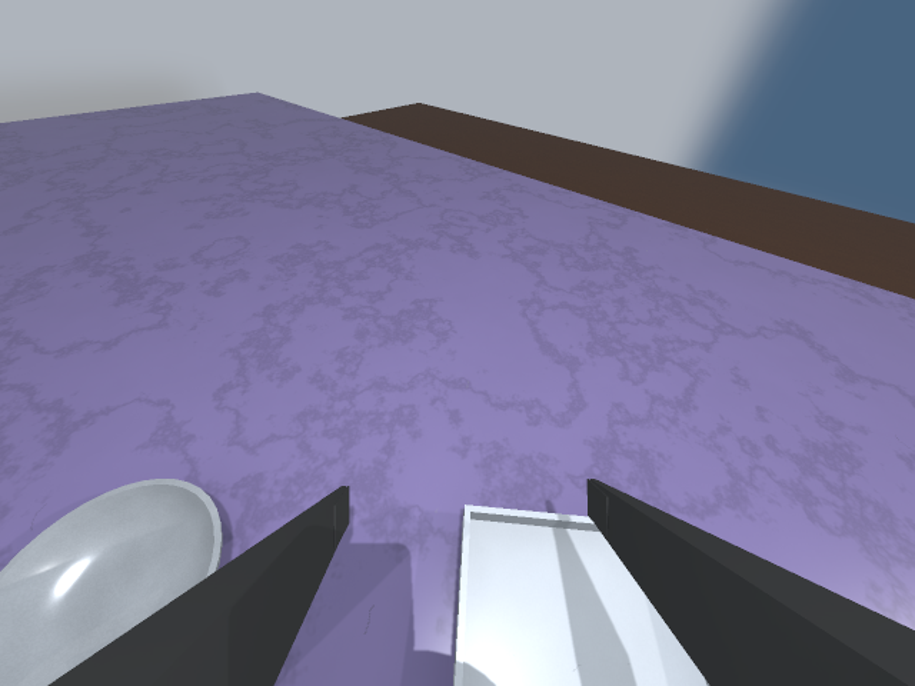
how far r the fingers from the bowl located at (102, 575)
Report lengths in m. Just the number.
=> 0.185
What advance is still needed to bring the fingertips level with the spot at (652, 496)? Report lengths in m. Just the number.
=> 0.056
How far does the arm still need to advance before the fingertips are even with the spot at (228, 287)? Report lengths in m. Just the number.
=> 0.188
quick one: wrist camera frame, up or down for the fingers to point at the spot at (689, 327)
=> up
